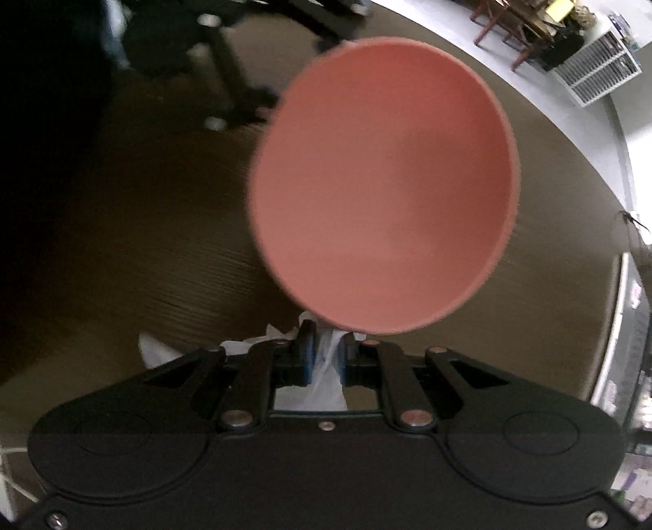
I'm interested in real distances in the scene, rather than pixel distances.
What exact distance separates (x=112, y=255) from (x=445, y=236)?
0.599 feet

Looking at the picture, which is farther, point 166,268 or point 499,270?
point 499,270

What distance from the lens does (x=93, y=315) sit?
14.7 cm

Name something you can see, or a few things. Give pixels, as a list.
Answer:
- tissue [323,383]

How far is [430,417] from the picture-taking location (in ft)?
0.175

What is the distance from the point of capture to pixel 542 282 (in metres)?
0.249

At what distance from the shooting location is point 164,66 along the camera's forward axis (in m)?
0.106

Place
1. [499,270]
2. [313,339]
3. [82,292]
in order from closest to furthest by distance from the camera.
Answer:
[313,339]
[82,292]
[499,270]

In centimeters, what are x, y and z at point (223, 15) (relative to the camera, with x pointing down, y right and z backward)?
(-10.3, -4.4, -9.8)

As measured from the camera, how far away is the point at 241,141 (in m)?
0.191

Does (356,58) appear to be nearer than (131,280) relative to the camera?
Yes

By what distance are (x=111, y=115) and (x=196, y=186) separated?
97 millimetres

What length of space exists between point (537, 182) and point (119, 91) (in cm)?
41.2

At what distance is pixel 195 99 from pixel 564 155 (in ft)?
1.446

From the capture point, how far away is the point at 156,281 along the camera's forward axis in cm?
16.2

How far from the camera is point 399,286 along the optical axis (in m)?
0.107

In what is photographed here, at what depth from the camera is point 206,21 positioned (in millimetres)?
97

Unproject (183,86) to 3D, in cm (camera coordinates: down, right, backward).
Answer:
(-12.4, -10.5, -18.7)
